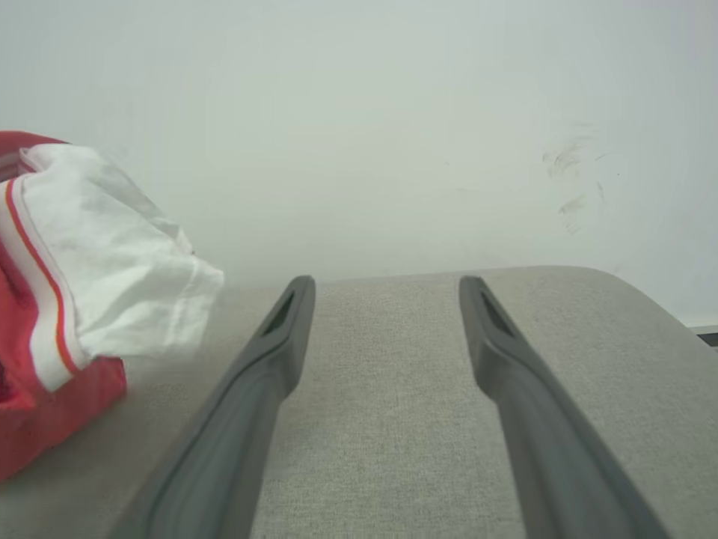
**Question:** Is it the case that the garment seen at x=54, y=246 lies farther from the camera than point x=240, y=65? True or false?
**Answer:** False.

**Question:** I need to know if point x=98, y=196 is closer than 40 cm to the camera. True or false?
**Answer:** True.

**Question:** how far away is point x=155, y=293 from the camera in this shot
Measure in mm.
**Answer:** 179 mm.

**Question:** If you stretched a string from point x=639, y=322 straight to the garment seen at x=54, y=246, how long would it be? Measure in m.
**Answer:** 0.499 m.

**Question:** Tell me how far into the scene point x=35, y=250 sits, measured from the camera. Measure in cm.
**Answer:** 17.4 cm.

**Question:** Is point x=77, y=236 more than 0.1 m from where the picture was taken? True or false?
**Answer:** True.

